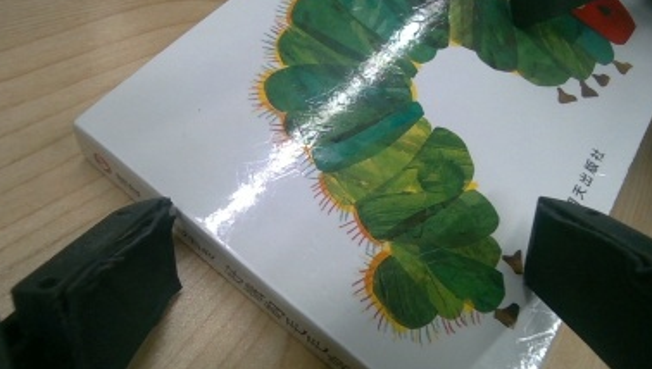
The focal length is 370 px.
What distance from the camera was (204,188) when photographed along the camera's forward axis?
8.2 cm

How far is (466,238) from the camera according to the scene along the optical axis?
92 mm

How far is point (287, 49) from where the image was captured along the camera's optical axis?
102 millimetres

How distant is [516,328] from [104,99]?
0.110m

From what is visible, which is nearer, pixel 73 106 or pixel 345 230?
pixel 345 230

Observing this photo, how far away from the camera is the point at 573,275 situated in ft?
0.254

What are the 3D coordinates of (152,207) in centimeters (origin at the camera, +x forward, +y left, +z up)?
(7.3, 3.5, -0.5)

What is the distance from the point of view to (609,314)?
0.070 m

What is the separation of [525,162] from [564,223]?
0.032m

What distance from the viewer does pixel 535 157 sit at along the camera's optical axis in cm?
10.8

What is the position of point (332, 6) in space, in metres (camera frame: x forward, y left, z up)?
(0.113, -0.002, 0.054)

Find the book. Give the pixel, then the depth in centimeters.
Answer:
(228, 140), 8.8 centimeters

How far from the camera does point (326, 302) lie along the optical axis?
79 millimetres

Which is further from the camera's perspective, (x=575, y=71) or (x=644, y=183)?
(x=644, y=183)

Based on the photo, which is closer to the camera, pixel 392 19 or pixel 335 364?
pixel 335 364

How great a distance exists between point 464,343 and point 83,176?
106 mm

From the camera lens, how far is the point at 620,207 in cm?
18.5

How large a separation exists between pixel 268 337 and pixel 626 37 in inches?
6.64
